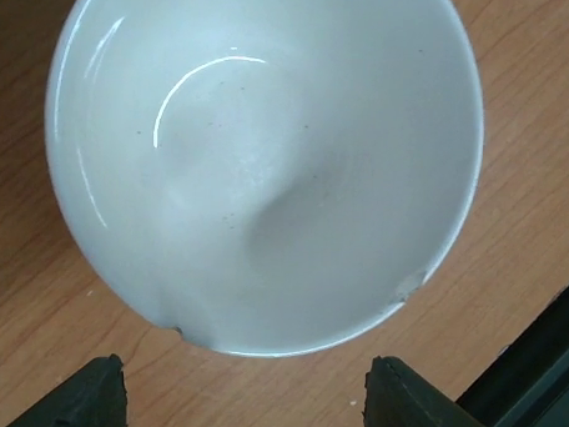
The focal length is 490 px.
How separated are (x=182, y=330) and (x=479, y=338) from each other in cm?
17.2

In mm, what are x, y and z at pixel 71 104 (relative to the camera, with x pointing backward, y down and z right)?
(-108, -25, -49)

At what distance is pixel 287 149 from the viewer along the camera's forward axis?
0.184m

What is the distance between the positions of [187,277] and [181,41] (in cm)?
7.5

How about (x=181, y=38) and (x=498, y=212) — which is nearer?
(x=181, y=38)

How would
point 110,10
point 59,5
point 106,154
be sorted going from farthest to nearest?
1. point 59,5
2. point 106,154
3. point 110,10

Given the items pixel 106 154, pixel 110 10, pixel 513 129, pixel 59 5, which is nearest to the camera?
pixel 110 10

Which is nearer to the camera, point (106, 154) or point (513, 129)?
point (106, 154)

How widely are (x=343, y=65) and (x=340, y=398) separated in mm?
140

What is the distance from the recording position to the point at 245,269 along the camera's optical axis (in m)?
0.167

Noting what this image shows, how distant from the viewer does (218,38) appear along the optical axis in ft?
0.535

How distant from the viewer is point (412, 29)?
144 millimetres

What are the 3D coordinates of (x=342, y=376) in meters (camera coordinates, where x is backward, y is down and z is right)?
(-0.215, 0.071, 0.025)

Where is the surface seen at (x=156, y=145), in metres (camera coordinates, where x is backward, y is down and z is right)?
(-0.166, -0.024, -0.044)

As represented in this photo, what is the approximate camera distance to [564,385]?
0.261 meters

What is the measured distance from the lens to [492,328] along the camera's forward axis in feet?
0.796

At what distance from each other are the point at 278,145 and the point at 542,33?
0.140m

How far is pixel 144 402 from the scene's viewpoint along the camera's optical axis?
183mm

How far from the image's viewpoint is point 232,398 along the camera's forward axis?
0.197 metres

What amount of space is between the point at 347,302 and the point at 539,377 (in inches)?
6.46

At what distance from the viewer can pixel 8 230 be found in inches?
6.22

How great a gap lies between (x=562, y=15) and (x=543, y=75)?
2.8cm

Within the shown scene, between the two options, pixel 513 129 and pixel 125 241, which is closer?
pixel 125 241
